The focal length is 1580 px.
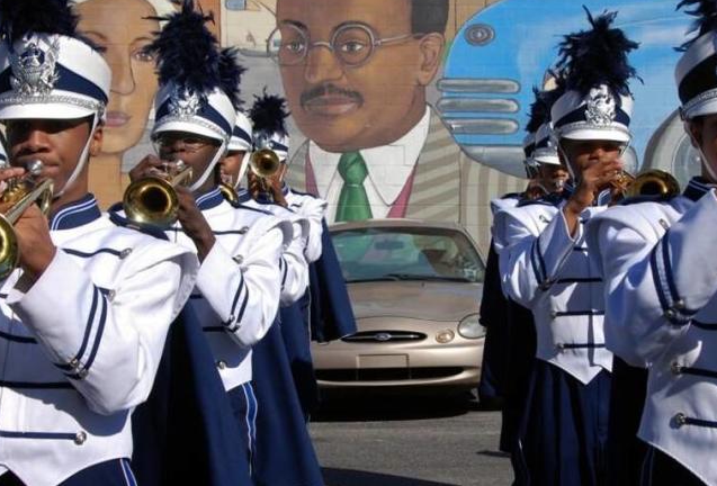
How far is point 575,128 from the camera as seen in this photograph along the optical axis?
6.61m

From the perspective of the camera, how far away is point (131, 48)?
21458mm

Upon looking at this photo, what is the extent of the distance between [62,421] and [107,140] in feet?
59.0

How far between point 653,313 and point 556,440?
2656mm

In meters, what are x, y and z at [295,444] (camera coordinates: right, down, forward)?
(-0.26, 0.83, 6.51)

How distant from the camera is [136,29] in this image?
21.6m

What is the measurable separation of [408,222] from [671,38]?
302 inches

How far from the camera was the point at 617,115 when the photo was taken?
6.61m

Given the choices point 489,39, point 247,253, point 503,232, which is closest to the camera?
point 247,253

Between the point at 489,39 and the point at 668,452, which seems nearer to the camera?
the point at 668,452

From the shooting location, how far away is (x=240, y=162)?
26.7 feet

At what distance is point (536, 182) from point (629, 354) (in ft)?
16.3

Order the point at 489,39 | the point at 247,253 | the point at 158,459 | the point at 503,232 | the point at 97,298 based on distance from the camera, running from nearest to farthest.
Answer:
the point at 97,298, the point at 158,459, the point at 247,253, the point at 503,232, the point at 489,39

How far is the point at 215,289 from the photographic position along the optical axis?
5451 millimetres

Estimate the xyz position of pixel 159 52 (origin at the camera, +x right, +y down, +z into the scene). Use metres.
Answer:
(-0.81, -0.78, 6.49)

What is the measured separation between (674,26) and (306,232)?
581 inches

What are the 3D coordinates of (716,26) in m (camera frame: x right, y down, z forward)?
(0.93, -0.56, 4.08)

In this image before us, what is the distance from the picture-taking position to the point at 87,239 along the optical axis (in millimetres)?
3955

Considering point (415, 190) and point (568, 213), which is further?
point (415, 190)

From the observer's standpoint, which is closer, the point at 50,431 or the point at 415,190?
the point at 50,431

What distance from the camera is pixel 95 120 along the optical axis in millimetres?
4130

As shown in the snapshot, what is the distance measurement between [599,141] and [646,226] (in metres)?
2.64

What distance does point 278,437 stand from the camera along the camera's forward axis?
6.50 metres
